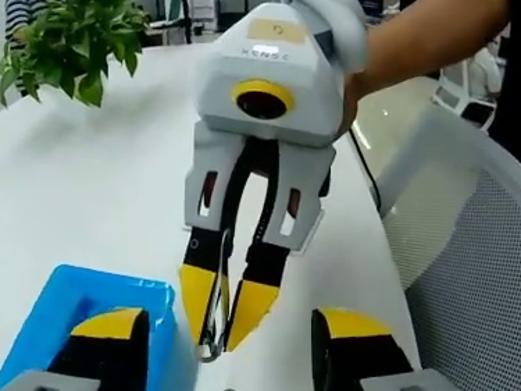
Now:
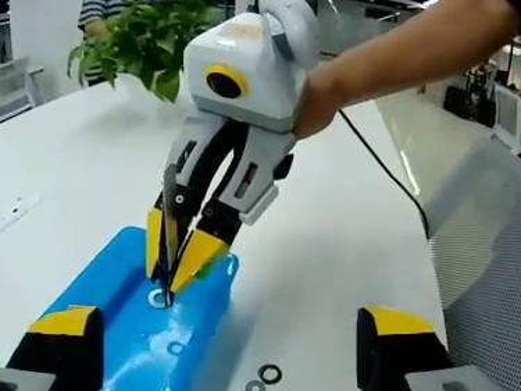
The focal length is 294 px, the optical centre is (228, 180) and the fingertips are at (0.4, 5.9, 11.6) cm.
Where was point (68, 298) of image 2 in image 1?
[25, 339]
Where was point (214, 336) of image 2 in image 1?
[168, 370]
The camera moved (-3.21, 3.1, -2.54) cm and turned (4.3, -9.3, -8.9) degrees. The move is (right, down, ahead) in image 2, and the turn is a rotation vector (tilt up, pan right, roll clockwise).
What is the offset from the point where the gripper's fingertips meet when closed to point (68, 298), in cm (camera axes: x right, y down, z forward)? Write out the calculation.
Same point in image 1: (25, 339)
Lens distortion: too large to triangulate
Estimated depth ≈ 20.4 cm
Right of the camera ≈ -13.3 cm
Down from the camera ≈ 9.8 cm
Offset = (right, down, depth) - fingertips = (-13.3, 9.8, 20.4) - (0.4, 5.9, 11.6) = (-13.7, 3.9, 8.8) cm
Between the fingers? no
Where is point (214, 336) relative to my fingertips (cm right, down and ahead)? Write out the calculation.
Same point in image 1: (168, 370)
Lens distortion: too large to triangulate
Estimated depth ≈ 23.3 cm
Right of the camera ≈ -1.2 cm
Down from the camera ≈ 13.7 cm
Offset = (right, down, depth) - fingertips = (-1.2, 13.7, 23.3) - (0.4, 5.9, 11.6) = (-1.6, 7.8, 11.7) cm
Between the fingers? no
